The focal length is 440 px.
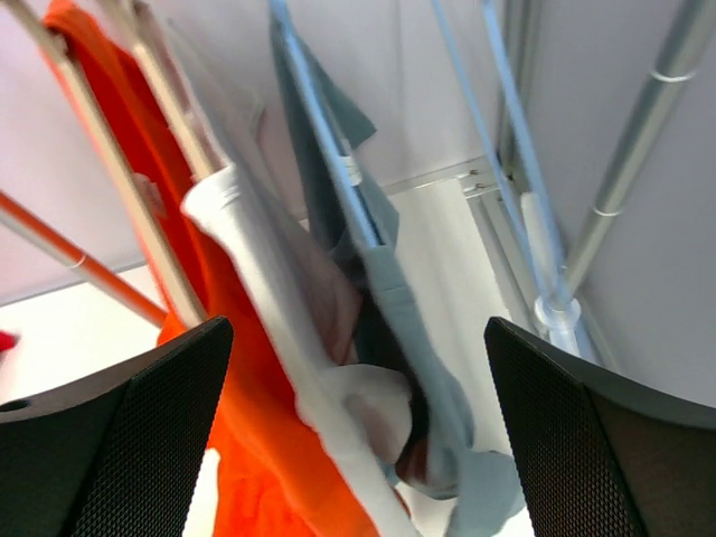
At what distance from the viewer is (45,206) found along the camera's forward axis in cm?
61.7

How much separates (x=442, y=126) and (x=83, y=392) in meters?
0.634

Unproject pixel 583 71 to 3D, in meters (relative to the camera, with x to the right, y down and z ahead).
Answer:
(0.222, -0.202, 0.437)

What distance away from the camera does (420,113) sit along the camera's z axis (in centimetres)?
61.7

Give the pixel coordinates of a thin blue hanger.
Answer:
[324,147]

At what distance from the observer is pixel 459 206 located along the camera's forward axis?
0.673 meters

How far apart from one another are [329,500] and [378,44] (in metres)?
0.484

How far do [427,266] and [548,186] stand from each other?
0.659 feet

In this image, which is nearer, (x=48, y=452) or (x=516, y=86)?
(x=48, y=452)

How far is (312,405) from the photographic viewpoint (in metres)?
0.177

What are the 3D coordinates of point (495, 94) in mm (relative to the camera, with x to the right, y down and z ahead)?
(186, -249, 612)

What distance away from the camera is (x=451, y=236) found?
65.0 cm

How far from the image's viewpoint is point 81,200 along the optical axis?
0.623m

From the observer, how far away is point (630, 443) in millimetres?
71

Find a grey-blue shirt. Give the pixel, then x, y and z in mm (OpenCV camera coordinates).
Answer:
(392, 280), at (13, 4, 190)

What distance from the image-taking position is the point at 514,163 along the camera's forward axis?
0.696 m

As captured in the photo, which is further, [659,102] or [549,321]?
[549,321]

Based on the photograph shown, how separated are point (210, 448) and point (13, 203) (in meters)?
0.374

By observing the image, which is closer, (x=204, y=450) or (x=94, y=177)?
(x=204, y=450)
